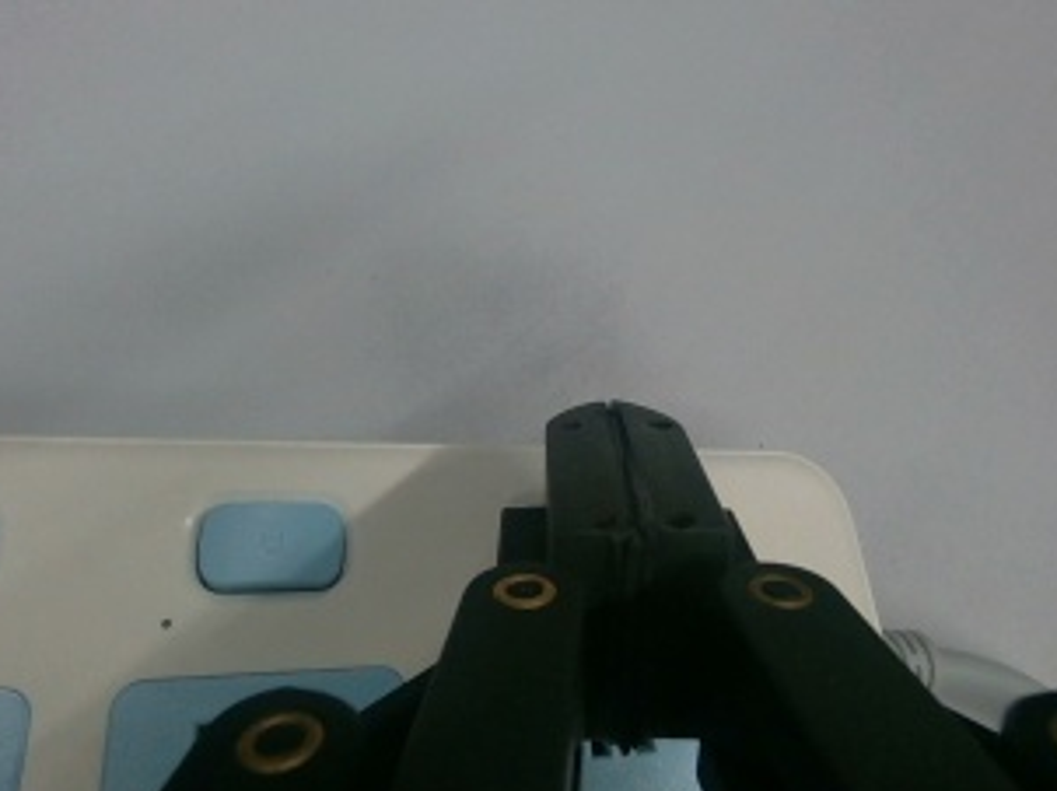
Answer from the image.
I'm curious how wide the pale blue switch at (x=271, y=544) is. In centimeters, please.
The pale blue switch at (x=271, y=544) is approximately 1.2 cm in width.
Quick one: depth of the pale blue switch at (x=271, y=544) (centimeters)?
The pale blue switch at (x=271, y=544) is at a depth of 10.0 cm.
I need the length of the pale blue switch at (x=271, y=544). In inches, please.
From one end to the other, the pale blue switch at (x=271, y=544) is roughly 0.7 in.
